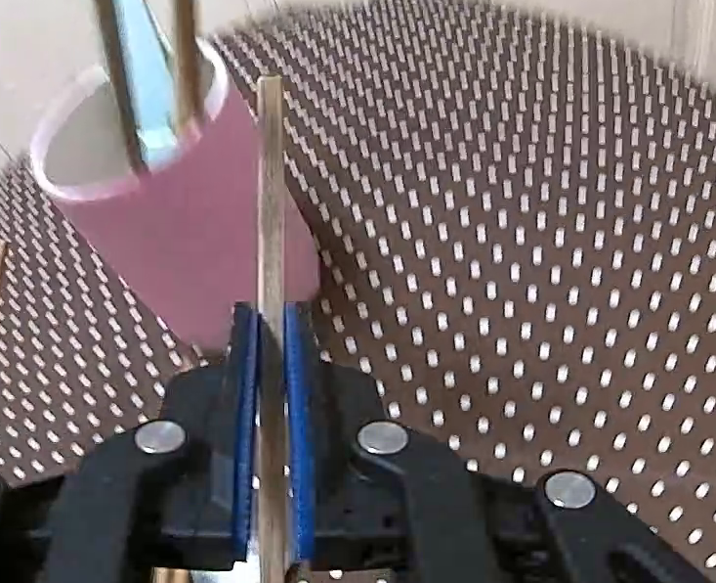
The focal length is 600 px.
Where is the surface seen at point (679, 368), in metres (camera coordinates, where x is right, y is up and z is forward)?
(0.128, -0.036, 0.216)

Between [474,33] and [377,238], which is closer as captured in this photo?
[377,238]

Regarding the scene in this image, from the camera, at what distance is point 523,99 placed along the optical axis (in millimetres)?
311

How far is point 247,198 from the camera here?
8.32 inches

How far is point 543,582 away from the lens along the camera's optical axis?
0.067 metres

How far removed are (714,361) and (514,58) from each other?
0.209m

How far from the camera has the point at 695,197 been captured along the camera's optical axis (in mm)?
251

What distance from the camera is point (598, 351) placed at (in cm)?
23.0

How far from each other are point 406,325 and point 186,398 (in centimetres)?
17.0

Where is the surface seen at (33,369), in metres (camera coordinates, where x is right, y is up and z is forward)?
(-0.169, -0.048, 0.288)

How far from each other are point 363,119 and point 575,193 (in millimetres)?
128

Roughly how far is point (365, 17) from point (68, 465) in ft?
1.101

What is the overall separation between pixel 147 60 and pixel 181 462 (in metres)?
0.183

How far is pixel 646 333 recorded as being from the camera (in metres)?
0.228

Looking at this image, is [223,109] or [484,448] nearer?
[223,109]

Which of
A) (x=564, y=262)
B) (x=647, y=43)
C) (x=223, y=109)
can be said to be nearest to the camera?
(x=223, y=109)

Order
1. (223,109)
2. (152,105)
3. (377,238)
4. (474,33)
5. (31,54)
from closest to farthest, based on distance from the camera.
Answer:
(223,109)
(152,105)
(377,238)
(474,33)
(31,54)

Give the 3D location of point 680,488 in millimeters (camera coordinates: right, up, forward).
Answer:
(119, -77, 192)

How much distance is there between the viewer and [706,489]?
0.189m

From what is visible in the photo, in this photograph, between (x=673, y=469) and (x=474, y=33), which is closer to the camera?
(x=673, y=469)

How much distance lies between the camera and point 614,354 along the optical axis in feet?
0.744

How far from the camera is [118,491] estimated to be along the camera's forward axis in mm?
69

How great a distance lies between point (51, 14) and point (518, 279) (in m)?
1.188
